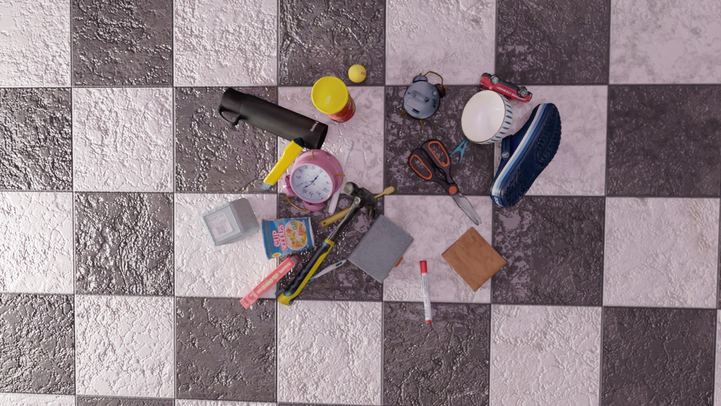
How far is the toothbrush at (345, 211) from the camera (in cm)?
119.8
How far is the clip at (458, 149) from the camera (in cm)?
117.8
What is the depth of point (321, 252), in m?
1.147
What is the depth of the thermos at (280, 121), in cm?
117.3
